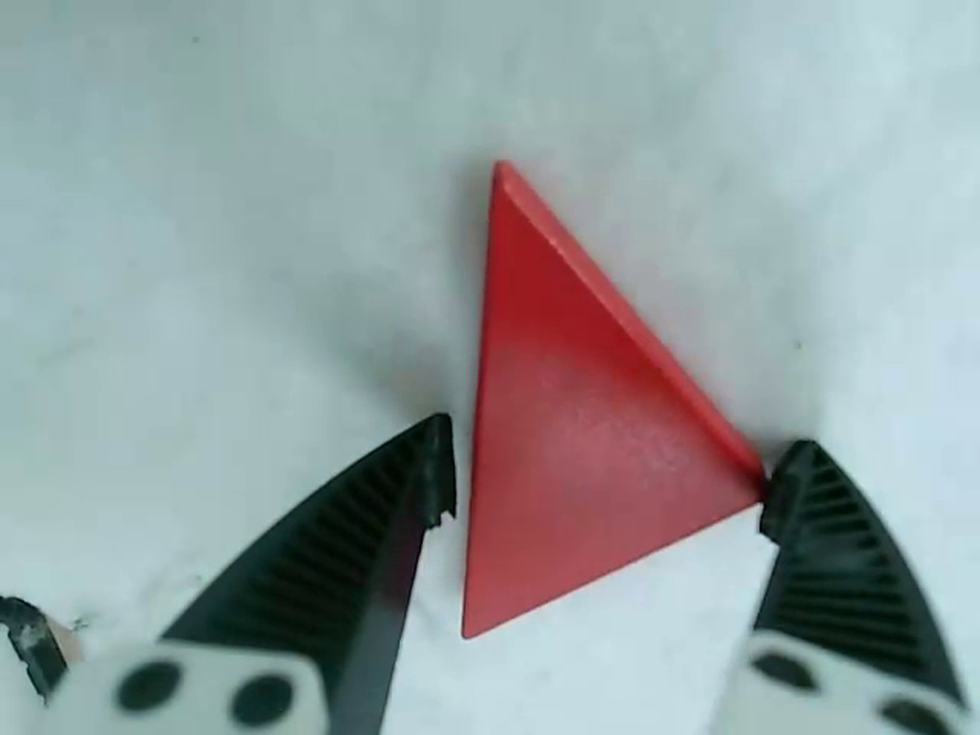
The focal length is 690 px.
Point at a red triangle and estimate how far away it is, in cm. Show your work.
Position in the image: (607, 460)
Edges: (478, 399), (718, 414)
Span in pixels = sqrt((718 - 478)^2 + (414 - 399)^2) = 240 px
True span: about 4.2 cm
Distance = focal length * true span / span in pixels = 690 * 4.2 / 240 = 12.1 cm
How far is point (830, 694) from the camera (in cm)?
7.3
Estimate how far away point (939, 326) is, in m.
0.106
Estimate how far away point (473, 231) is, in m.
0.109
